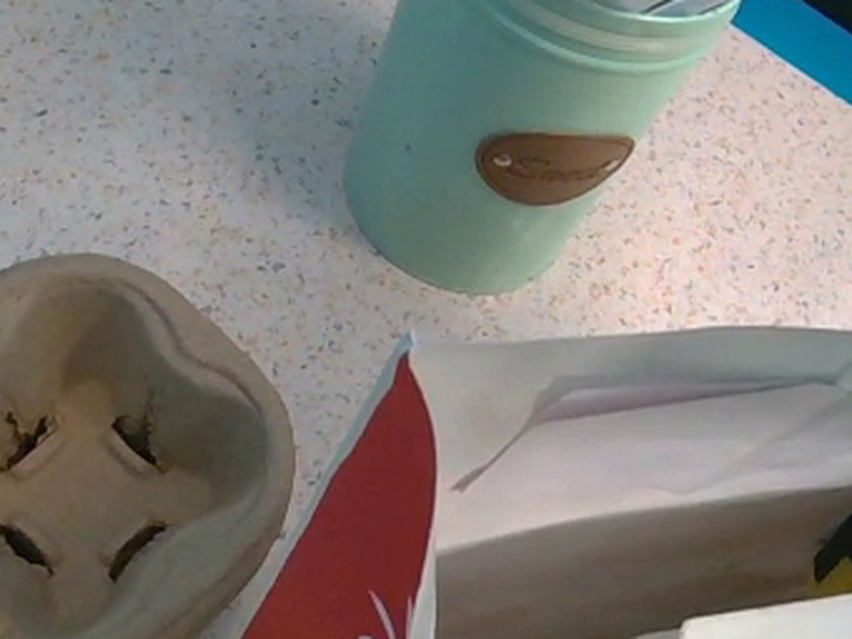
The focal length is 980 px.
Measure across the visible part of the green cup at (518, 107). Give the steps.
Physical size ≈ 9.5 cm
Opposite edges: (389, 35), (621, 165)
Size in the image = √((621 - 389)² + (165 - 35)²) = 266 px
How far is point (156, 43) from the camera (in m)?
0.43
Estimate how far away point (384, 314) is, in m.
0.41
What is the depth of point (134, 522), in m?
0.29
